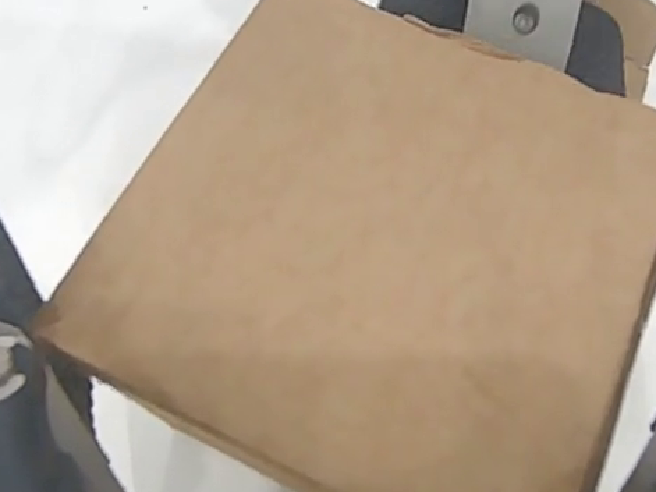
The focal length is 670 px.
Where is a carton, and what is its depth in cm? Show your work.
Pixel: (387, 264)
Edges: (189, 100), (639, 334)
Size in the image = √((639 − 189)² + (334 − 100)²) = 507 px
Physical size ≈ 8.2 cm
Depth = focal length × physical size / size in the image = 670 × 8.2 / 507 = 10.8 cm
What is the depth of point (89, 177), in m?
0.201
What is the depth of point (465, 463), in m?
0.089
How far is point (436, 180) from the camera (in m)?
0.108
